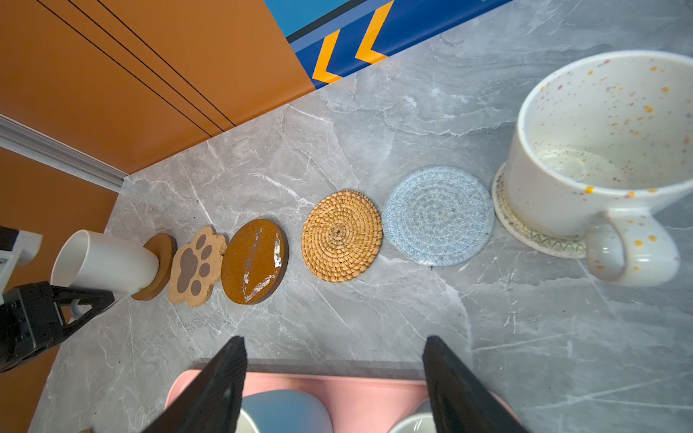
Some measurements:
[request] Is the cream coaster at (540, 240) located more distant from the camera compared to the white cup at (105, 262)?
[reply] No.
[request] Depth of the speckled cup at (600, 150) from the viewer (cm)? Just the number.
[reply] 19.9
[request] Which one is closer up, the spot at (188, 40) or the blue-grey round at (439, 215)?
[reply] blue-grey round at (439, 215)
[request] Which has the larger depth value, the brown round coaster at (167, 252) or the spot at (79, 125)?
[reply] spot at (79, 125)
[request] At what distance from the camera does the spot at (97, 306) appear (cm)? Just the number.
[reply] 33.0
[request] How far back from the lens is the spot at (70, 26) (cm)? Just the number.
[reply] 36.0
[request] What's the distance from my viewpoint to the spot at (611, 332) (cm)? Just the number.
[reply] 17.4
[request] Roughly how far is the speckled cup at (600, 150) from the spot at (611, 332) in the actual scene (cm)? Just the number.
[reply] 13.2
